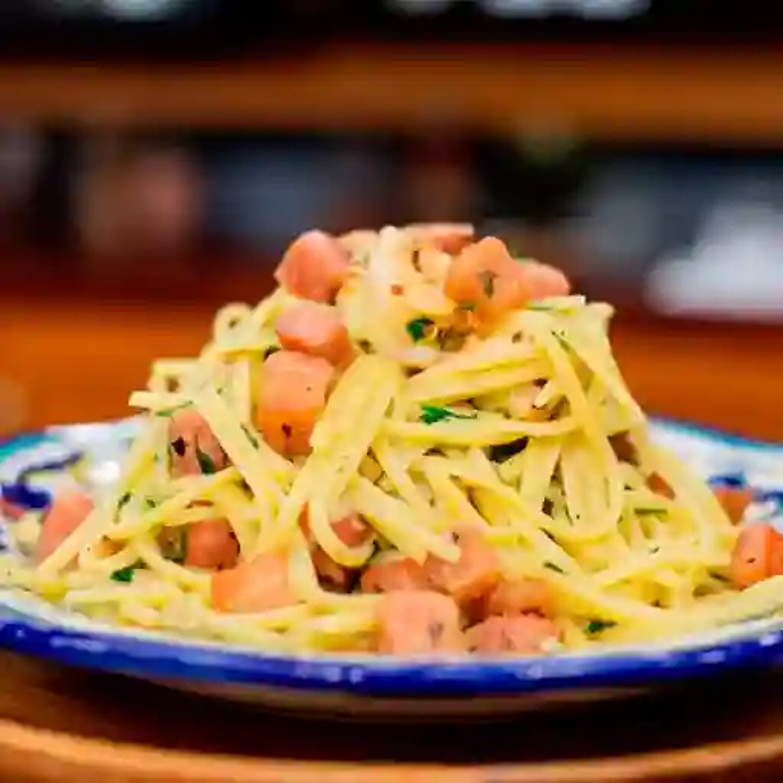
1. Where along the depth axis is the chopped parsley at (441, 415), counting from the camera? No need to be exact. Tell me briefly.
725 millimeters from the camera.
2. What depth would a depth sensor at the camera report for the strand of spaghetti at (583, 415)? No need to be exact. Answer in a sentence.
It's roughly 733 millimeters from the lens.
3. What is the direct line distance between point (295, 378) and the chopped parsley at (441, 415)? No need to be exact. Answer in a sentence.
It's about 45 millimeters.
